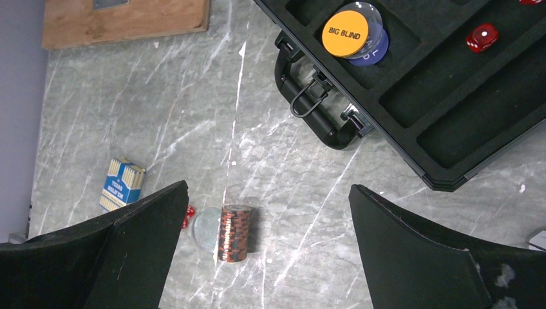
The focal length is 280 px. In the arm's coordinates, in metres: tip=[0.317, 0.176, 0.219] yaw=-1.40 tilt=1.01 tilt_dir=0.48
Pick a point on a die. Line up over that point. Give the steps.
Die: pixel (482, 38)
Going straight down, the gripper lands at: (348, 179)
Offset right in the image ≈ 0.131 m
Offset up in the image ≈ 0.128 m
Image right, in the arm's axes = (cos(yaw), sin(yaw)) = (cos(-1.40), sin(-1.40)) = (0.170, -0.985)
Image up, in the arm's axes = (-sin(yaw), cos(yaw)) = (0.985, 0.170)
Move = offset right × image right + offset up × image up = 0.131 × (0.170, -0.985) + 0.128 × (0.985, 0.170) = (0.148, -0.107) m
Target = tip + move = (0.317, 0.176) + (0.148, -0.107) = (0.465, 0.069) m
Length of the move = √(0.148² + (-0.107)²) = 0.183 m
Lined up before the move (within 0.02 m)? 0.183 ≥ 0.02, so no
